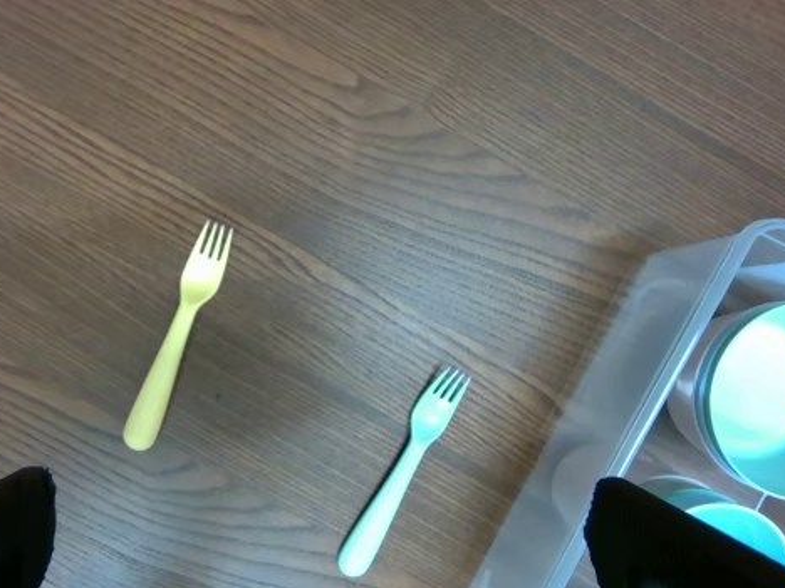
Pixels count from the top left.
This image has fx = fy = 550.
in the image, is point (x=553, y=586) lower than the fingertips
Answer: Yes
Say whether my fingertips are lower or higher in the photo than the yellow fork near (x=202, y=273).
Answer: Lower
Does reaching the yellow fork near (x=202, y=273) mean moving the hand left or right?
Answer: Left
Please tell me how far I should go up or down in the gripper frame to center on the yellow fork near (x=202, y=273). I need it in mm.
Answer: 70 millimetres down
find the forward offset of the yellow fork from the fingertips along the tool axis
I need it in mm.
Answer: 263 millimetres
